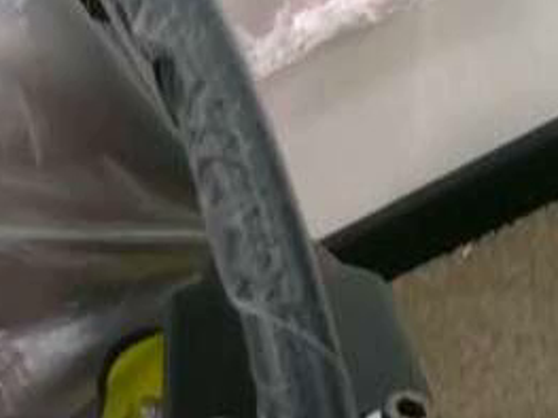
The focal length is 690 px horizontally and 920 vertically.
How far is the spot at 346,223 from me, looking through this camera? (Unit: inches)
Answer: roughly 19.6 in
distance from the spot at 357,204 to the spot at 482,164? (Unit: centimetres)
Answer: roughly 8.4 cm
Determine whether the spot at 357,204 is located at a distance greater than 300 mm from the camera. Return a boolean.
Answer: true
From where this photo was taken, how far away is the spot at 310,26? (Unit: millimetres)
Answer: roughly 365 mm
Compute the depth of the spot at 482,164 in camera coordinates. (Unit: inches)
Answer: roughly 19.1 in
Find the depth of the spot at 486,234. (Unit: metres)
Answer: roughly 0.513 m
